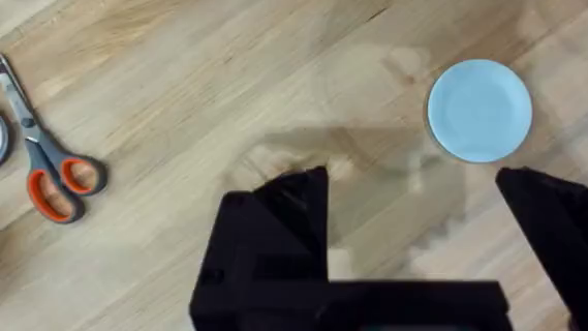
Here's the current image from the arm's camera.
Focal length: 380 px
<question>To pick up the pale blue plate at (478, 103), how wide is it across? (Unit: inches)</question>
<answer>4.5</answer>
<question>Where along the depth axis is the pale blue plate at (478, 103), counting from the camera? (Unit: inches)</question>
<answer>16.5</answer>
